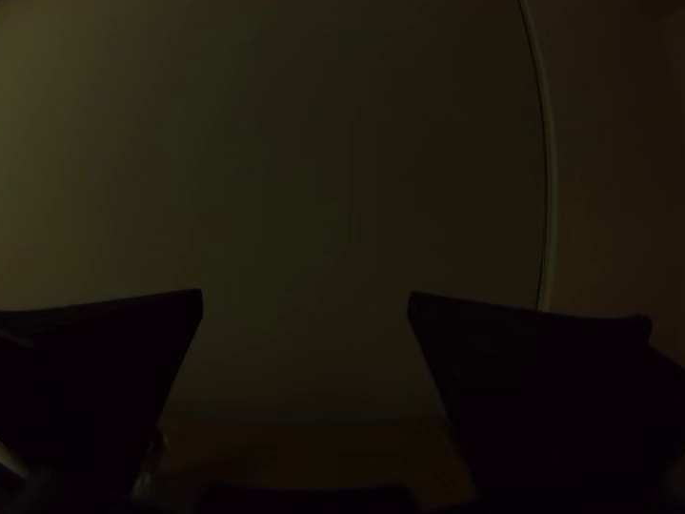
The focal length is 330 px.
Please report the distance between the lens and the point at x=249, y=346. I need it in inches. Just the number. 22.8
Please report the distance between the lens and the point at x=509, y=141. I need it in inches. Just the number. 23.0
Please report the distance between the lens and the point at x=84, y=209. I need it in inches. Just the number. 19.6
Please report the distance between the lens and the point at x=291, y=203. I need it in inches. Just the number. 21.7
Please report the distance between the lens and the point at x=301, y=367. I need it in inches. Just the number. 23.5
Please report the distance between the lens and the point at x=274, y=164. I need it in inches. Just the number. 21.1
